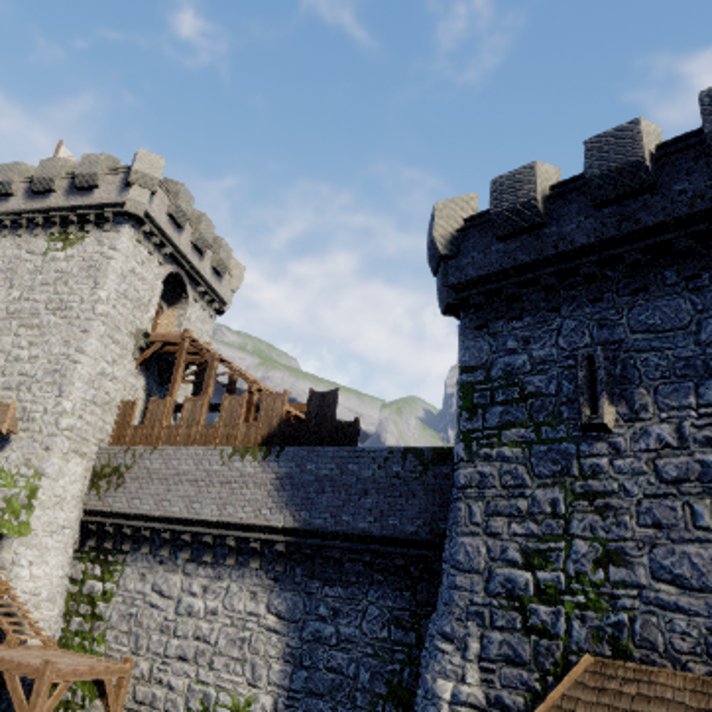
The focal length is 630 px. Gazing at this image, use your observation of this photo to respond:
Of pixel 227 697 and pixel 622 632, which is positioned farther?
pixel 227 697

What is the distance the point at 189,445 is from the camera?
79.5 feet

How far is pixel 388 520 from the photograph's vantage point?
1872 centimetres

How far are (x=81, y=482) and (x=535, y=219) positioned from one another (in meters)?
19.0

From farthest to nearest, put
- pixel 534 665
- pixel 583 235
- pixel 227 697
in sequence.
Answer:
1. pixel 227 697
2. pixel 583 235
3. pixel 534 665

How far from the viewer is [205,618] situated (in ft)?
68.5

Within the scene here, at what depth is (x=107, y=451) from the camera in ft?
83.1

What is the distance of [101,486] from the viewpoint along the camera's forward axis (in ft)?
81.1

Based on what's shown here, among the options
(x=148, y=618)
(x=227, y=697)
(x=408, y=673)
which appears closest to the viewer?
(x=408, y=673)

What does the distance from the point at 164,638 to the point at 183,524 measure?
359 centimetres

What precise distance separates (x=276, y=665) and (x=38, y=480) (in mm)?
11124

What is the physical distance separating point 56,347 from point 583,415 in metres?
20.6

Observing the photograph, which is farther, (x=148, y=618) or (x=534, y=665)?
(x=148, y=618)

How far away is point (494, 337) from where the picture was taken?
1688 cm

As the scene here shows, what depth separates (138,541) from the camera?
76.8 ft

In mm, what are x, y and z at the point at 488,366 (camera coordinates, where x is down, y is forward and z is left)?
(197, 16713, -3291)

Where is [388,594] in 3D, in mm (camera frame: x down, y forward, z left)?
(6530, 18457, -769)

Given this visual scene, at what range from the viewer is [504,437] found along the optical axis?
1574 cm

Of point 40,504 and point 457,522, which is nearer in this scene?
point 457,522

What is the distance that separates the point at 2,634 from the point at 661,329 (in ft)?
71.7

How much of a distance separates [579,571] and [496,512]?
7.07 ft

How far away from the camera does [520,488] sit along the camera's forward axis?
49.4ft

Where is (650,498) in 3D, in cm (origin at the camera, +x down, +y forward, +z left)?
(265, 1319, -553)
